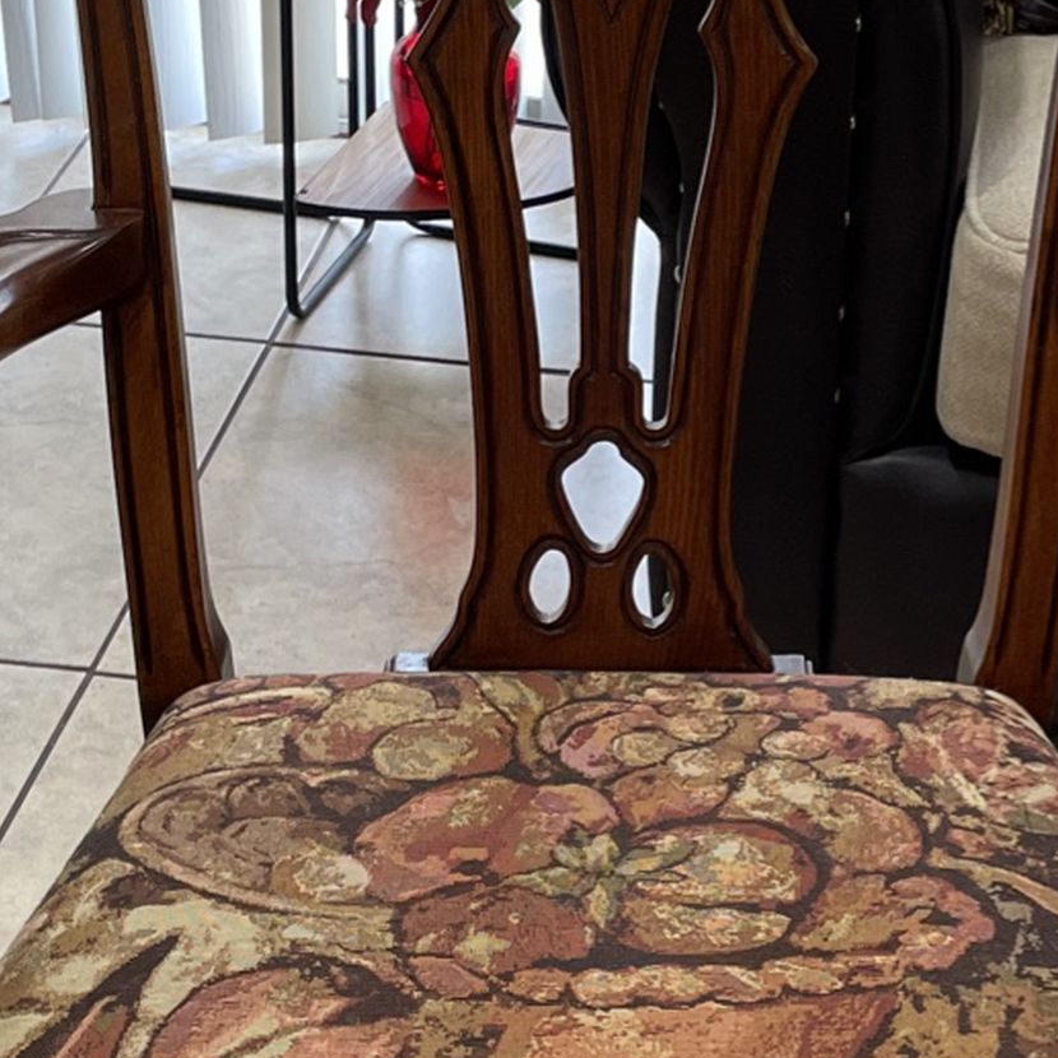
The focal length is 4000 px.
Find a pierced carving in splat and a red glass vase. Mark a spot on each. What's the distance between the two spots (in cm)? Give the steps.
Pierced carving in splat: pixel (622, 12), depth ≈ 181.4 cm
Red glass vase: pixel (425, 120), depth ≈ 299.8 cm
Gap in the image plane ≈ 19.5 cm
Depth gap = 299.8 − 181.4 = 118.4 cm
Total distance = √(gap in the image plane² + depth gap²) = √(19.5² + 118.4²) = 120.0 cm
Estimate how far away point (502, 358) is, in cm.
184.1
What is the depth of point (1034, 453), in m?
1.848
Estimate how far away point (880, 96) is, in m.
2.208
